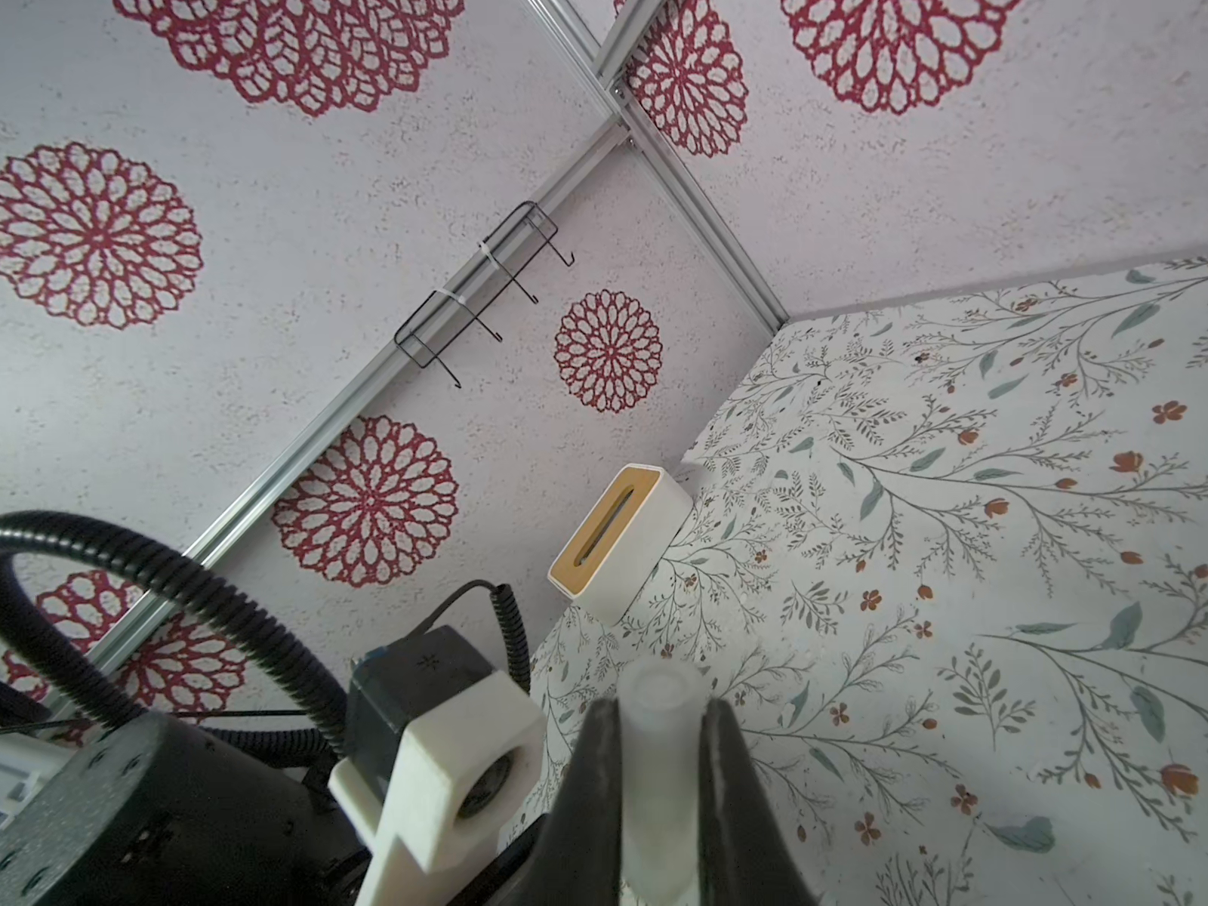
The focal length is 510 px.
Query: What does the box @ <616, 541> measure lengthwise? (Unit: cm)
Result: 17.3
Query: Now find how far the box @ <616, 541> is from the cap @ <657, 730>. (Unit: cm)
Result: 50.1
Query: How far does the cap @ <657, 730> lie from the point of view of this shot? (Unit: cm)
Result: 8.7
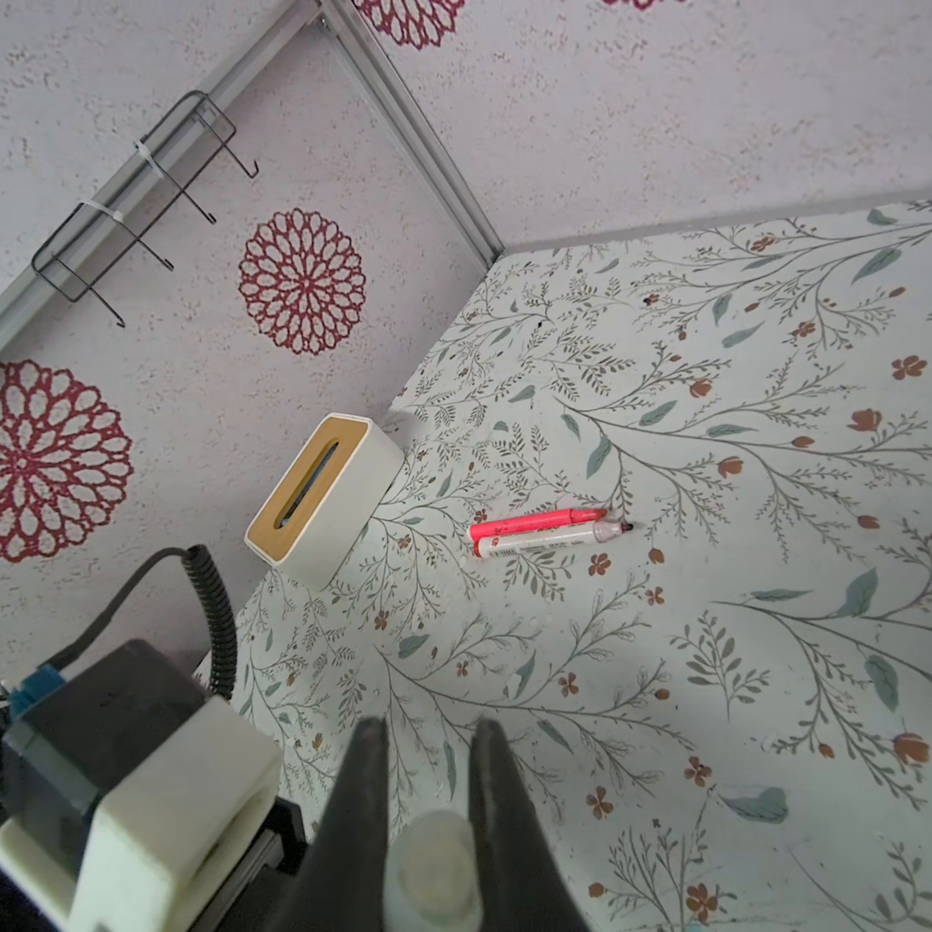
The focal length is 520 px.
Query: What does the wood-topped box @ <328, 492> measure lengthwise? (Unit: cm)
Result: 17.4
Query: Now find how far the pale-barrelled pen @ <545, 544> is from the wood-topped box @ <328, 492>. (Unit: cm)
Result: 24.9
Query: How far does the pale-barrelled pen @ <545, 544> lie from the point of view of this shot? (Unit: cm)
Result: 39.1
